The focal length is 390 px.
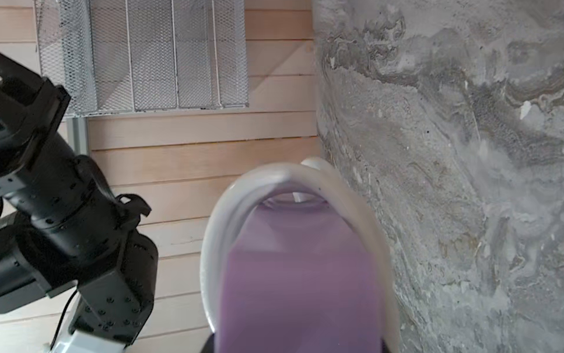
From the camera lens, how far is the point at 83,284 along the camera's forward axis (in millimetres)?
344

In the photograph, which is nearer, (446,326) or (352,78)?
(446,326)

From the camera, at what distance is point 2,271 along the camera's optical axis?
324 millimetres

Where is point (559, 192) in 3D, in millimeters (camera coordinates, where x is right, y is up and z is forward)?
(174, -8, 241)

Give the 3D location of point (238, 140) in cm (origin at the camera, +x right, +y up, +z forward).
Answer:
(-8.4, 6.8, 75.4)

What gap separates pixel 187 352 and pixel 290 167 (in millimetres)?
806

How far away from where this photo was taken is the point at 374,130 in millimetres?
494

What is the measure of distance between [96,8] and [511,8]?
0.588 m

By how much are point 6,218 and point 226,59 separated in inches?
16.15

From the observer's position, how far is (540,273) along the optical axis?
10.42 inches

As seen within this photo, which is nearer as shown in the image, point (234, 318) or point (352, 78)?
point (234, 318)

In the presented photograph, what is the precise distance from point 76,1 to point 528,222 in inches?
25.69

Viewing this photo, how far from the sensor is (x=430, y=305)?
41.1cm

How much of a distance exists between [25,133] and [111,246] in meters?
0.122

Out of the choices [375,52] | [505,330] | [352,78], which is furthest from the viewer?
[352,78]

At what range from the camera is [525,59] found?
25.1 centimetres

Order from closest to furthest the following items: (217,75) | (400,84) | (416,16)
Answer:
1. (416,16)
2. (400,84)
3. (217,75)

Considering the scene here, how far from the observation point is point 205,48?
0.642m

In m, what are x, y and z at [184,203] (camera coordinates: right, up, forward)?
(-0.186, -0.044, 0.761)

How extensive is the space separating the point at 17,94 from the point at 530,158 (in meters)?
0.354

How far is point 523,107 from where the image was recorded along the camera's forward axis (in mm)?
258

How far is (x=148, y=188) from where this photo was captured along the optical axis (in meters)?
0.745

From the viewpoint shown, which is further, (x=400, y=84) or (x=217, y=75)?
(x=217, y=75)
